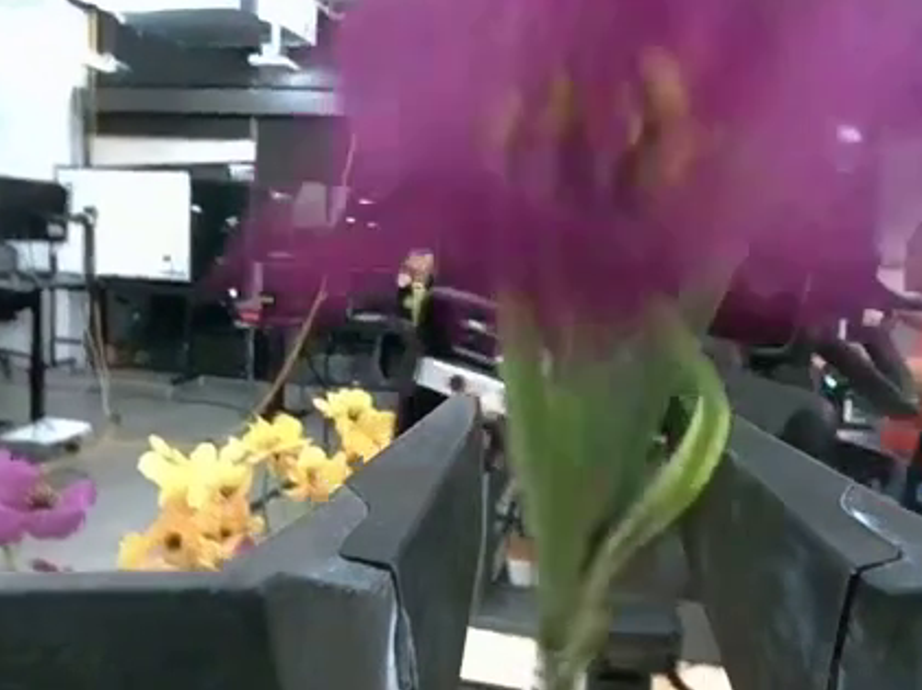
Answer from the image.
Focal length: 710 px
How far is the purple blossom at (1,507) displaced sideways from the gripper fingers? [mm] Left: 159 millimeters.
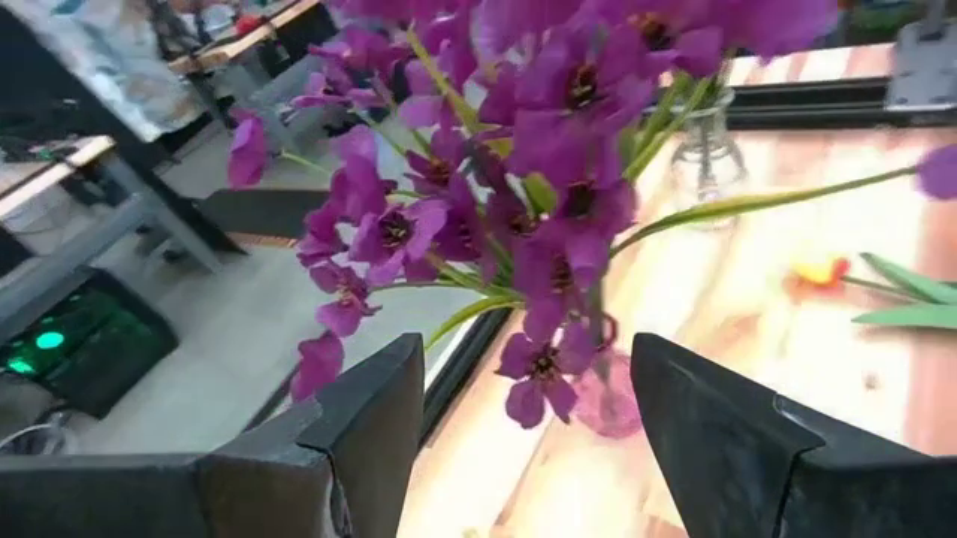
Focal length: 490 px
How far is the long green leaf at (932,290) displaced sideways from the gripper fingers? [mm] Right: 321 millimeters.
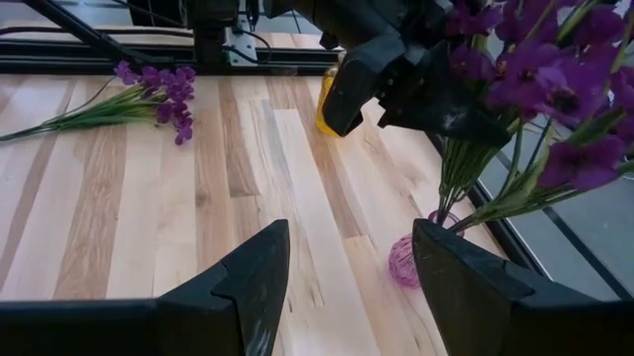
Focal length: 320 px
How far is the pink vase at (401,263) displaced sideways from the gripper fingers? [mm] Right: 79 millimeters.
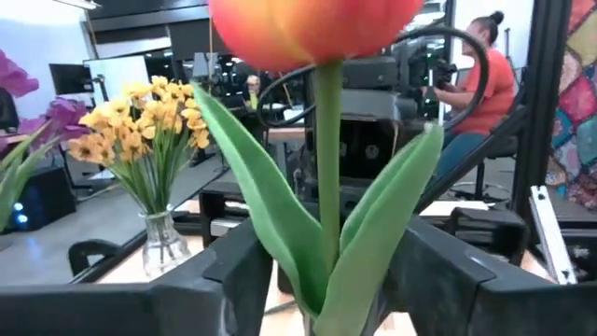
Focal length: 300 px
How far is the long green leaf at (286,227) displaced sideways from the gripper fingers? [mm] Left: 14 millimeters.
